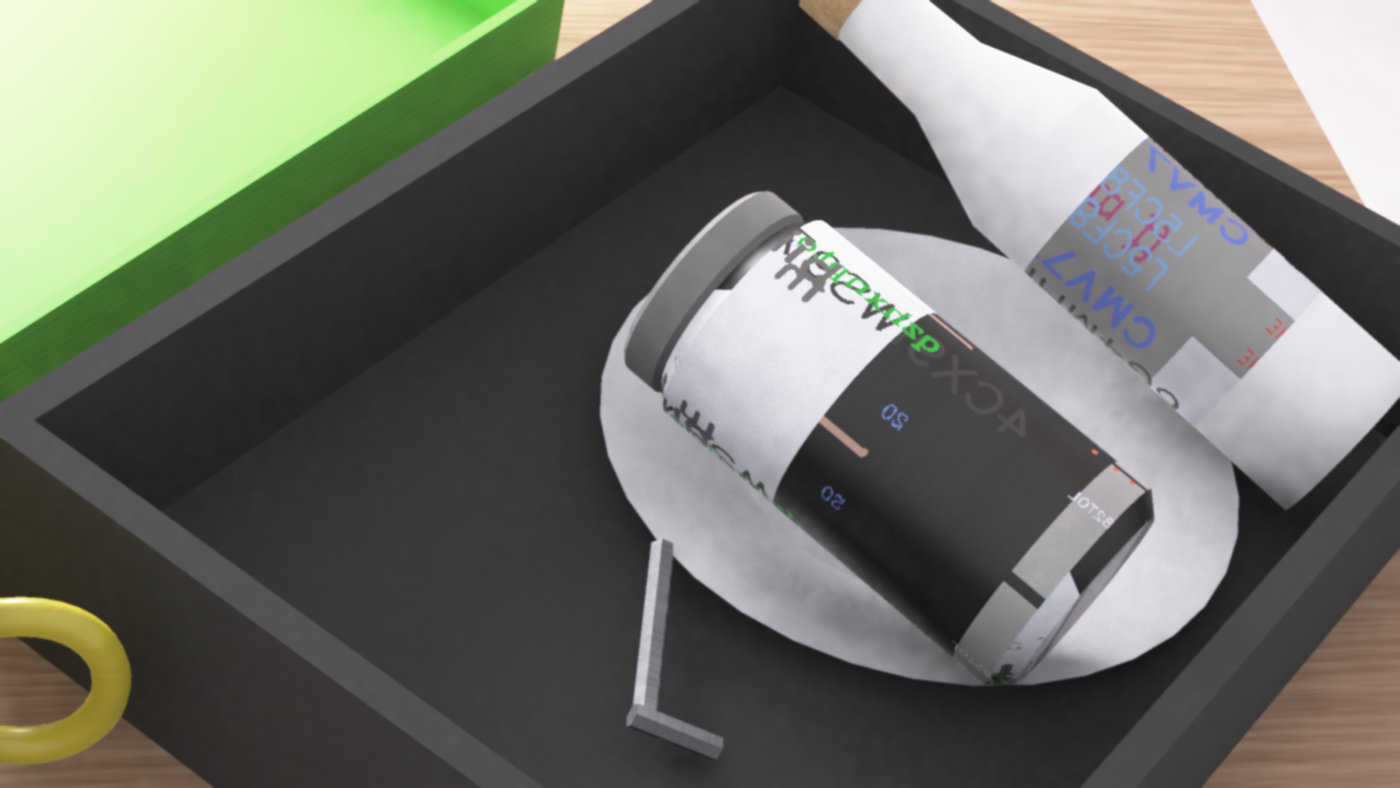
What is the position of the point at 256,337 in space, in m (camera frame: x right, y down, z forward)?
(-0.132, -0.017, 0.804)

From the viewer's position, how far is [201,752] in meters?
0.74

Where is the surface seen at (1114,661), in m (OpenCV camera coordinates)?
(0.125, 0.080, 0.813)

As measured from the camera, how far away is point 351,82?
0.98 m

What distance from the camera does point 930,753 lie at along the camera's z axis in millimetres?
794

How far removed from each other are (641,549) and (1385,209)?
154.9 cm

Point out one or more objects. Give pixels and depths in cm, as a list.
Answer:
- bottle (1133,247): 86.0 cm
- jar (887,436): 76.0 cm

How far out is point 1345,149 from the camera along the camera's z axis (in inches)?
90.86

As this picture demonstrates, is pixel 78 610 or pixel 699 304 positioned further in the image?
pixel 699 304

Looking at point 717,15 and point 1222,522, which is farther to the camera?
point 717,15

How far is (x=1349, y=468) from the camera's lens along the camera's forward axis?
0.92 meters

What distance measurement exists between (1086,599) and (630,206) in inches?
10.08

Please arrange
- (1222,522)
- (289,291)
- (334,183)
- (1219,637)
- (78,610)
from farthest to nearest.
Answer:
(334,183), (1222,522), (289,291), (1219,637), (78,610)

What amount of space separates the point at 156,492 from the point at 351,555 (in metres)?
0.06

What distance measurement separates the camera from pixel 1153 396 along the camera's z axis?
911mm

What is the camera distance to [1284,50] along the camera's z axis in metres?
2.41

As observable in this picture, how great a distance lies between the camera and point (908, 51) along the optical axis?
88.6 cm

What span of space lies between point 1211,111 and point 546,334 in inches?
12.55
